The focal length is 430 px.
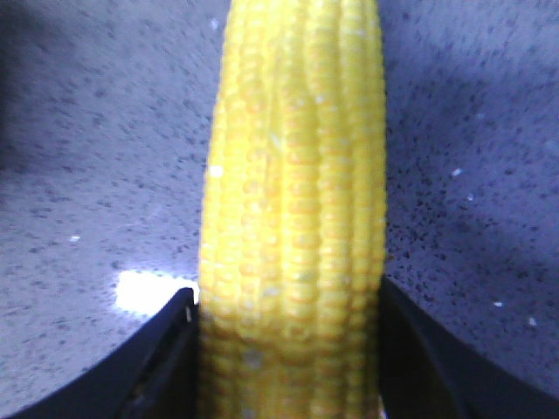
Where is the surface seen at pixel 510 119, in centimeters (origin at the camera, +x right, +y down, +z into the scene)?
(9.8, -3.4, 18.2)

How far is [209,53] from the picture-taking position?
0.667ft

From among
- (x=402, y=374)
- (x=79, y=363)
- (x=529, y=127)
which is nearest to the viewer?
(x=402, y=374)

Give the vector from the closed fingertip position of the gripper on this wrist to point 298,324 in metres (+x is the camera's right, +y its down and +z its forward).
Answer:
(0.002, -0.005, -0.024)

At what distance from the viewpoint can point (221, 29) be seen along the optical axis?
0.203 meters

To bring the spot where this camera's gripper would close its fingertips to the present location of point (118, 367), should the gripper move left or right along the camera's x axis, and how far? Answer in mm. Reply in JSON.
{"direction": "left", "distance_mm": 31}

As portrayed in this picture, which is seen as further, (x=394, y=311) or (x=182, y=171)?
(x=182, y=171)

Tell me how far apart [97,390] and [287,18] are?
87 mm

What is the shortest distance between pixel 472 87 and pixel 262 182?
0.132 metres

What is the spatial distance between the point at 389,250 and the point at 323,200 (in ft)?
0.327

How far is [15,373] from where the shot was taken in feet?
0.691

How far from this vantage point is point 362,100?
0.338 ft

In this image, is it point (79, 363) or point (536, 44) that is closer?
point (536, 44)

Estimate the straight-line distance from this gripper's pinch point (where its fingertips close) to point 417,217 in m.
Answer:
0.093

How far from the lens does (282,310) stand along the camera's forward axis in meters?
0.093

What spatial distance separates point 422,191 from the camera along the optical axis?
0.609 ft

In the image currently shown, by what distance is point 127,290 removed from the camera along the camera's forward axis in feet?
0.667

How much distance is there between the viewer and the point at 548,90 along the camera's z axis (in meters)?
0.181

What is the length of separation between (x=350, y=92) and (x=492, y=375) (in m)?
0.065

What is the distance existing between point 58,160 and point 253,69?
14.9 centimetres

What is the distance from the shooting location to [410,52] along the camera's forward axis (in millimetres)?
190

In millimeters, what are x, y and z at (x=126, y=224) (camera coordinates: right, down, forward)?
(-71, 12, 205)

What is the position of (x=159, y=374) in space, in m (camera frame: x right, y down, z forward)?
(-0.020, 0.030, 0.075)

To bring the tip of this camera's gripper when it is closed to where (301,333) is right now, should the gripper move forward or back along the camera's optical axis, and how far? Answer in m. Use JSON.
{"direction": "back", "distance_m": 0.024}

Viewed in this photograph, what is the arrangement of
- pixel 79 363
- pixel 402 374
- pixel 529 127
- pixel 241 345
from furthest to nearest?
1. pixel 79 363
2. pixel 529 127
3. pixel 241 345
4. pixel 402 374

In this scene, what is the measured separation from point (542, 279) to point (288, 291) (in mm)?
135

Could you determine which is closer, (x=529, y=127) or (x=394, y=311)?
(x=394, y=311)
